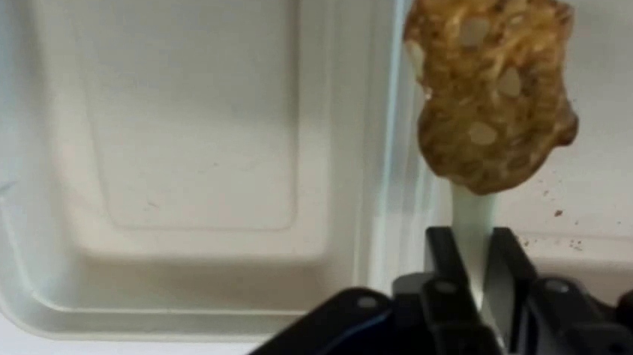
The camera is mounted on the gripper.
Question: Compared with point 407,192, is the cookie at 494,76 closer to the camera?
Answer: Yes

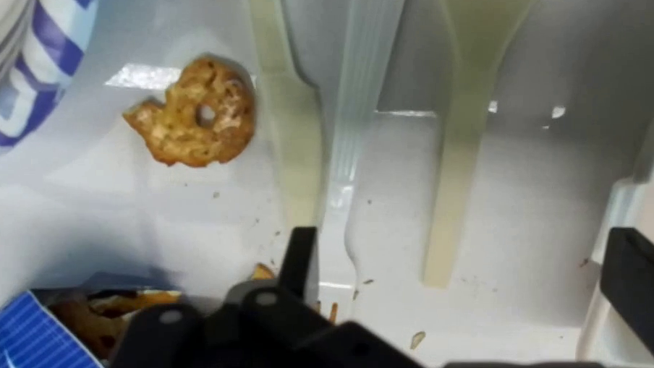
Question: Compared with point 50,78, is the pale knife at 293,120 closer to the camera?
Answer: No

